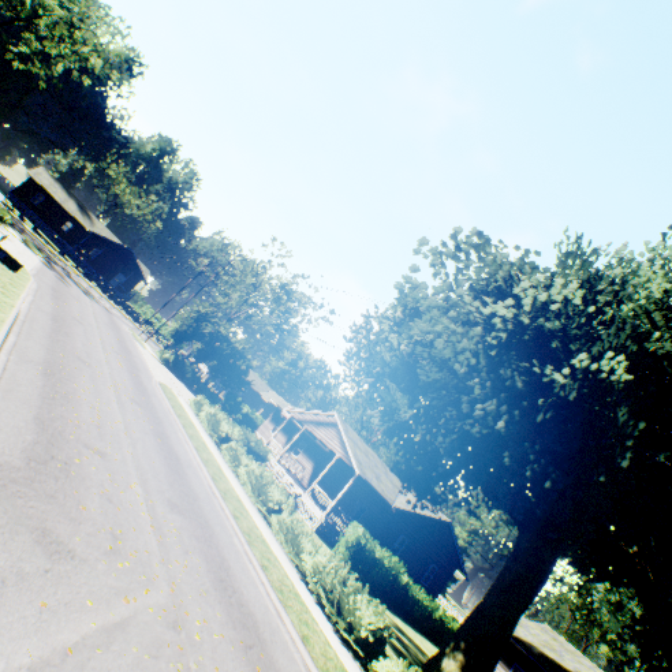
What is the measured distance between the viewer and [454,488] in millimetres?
20095

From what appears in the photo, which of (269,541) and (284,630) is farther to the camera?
(269,541)

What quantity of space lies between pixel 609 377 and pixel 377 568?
1971cm

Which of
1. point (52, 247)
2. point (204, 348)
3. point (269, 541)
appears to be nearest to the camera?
point (269, 541)

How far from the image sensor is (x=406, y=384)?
2121 centimetres

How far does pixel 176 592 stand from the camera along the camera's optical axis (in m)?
8.47

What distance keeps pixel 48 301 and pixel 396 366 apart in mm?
17749

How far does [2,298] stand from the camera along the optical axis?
14913 millimetres

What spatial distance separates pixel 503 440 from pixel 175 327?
33394mm

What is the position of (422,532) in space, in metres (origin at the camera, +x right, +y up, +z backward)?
(6.46, -14.46, -33.97)

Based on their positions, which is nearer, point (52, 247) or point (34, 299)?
point (34, 299)

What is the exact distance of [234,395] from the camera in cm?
4605

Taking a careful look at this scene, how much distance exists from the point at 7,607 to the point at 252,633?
585cm

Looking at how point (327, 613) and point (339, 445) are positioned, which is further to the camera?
point (339, 445)

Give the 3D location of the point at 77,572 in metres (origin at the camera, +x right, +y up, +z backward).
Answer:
(-3.74, -3.39, -6.57)

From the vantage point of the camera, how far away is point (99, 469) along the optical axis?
33.3 ft

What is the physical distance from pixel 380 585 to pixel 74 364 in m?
21.5

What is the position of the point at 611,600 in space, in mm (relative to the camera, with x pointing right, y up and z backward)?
(23723, -22569, -39861)

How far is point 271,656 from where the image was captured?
950 centimetres

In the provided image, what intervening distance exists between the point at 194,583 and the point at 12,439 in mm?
4541

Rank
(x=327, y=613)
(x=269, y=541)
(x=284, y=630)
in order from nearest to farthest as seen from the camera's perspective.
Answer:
(x=284, y=630), (x=327, y=613), (x=269, y=541)

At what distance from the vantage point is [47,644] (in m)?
5.15

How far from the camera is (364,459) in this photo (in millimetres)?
31832
